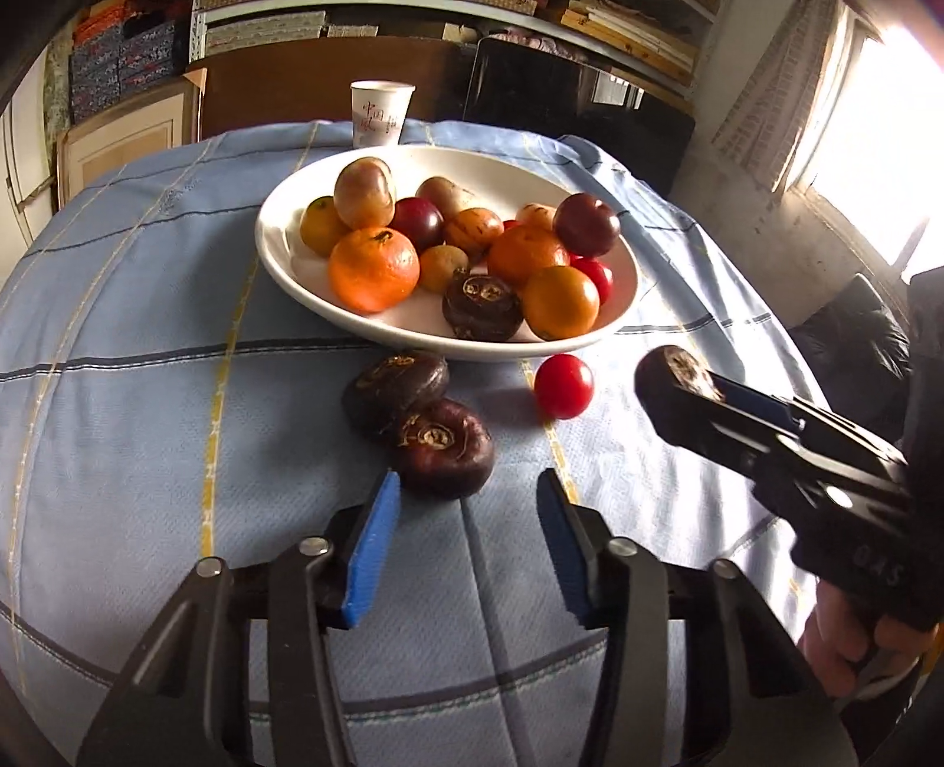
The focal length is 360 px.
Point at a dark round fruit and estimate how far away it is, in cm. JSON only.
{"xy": [443, 454], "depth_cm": 13.2}
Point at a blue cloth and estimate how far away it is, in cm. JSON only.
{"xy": [205, 320], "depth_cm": 16.4}
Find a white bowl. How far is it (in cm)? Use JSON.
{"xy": [502, 187], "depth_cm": 29.4}
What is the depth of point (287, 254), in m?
0.18
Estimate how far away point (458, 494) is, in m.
0.13
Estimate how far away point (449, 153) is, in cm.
28.5
